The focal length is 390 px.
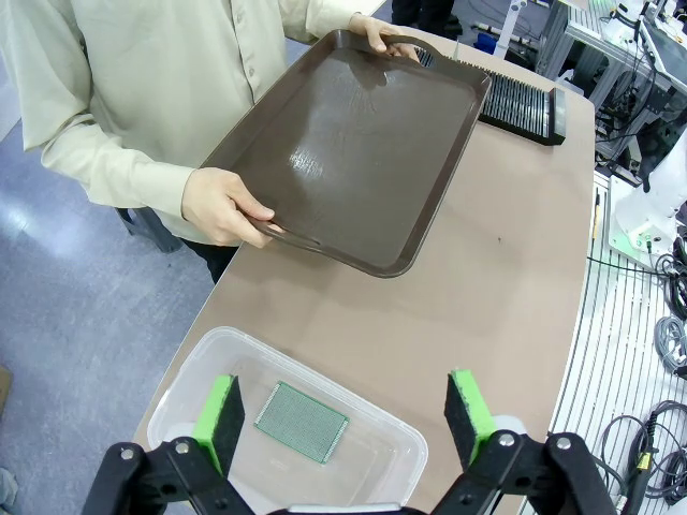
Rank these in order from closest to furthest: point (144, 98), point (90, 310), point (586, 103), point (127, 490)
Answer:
point (127, 490)
point (144, 98)
point (586, 103)
point (90, 310)

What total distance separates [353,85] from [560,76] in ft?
5.763

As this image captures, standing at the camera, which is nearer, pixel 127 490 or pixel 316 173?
pixel 127 490

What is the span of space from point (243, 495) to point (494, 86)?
0.966m

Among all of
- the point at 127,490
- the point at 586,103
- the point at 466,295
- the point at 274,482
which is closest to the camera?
the point at 127,490

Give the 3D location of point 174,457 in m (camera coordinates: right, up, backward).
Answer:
(-0.049, -0.057, -0.096)

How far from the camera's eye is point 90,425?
126.3 cm

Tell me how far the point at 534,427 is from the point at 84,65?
0.838 meters

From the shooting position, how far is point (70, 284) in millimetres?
1515

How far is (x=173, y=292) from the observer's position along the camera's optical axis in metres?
1.518

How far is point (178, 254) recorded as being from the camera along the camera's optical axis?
159.1 cm

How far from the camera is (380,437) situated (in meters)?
0.525

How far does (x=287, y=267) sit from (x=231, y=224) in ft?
0.767

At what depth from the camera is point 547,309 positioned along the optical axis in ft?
2.000

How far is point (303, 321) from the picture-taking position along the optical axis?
0.596m

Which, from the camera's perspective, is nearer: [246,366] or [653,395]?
[246,366]

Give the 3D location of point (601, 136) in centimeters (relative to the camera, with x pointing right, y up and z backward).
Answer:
(137.1, 67.0, -166.8)

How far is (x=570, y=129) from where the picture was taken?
79.6 centimetres

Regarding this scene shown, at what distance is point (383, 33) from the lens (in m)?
0.557

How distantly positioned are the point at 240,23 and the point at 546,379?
723 mm

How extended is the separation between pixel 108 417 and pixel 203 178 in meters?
1.386

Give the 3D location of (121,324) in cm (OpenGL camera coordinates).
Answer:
(-94.3, -26.2, -145.0)

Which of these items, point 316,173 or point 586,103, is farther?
point 586,103
